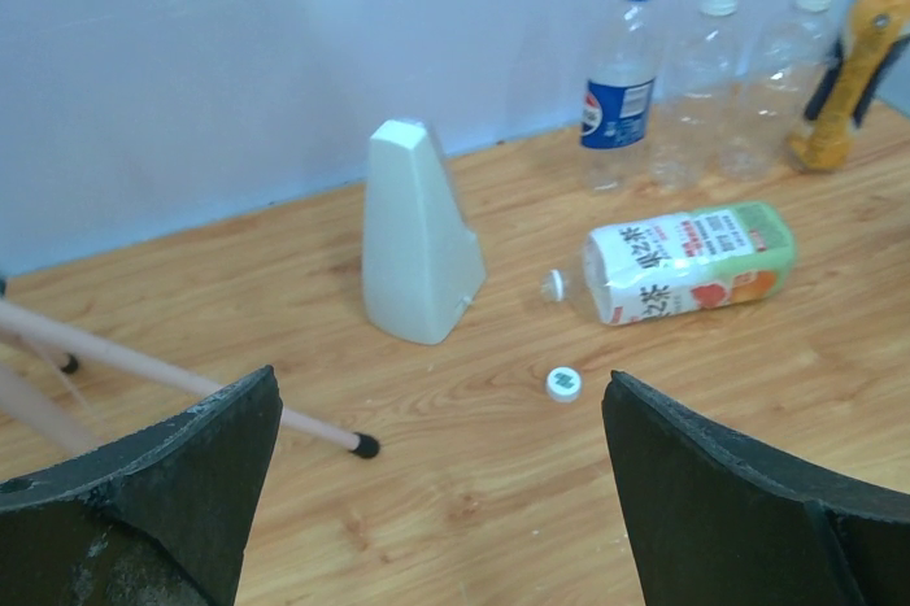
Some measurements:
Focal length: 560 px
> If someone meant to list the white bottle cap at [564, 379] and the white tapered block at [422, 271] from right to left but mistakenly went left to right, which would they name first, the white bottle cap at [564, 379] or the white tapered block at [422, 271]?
the white tapered block
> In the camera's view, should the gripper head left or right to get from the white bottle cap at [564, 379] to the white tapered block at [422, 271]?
left
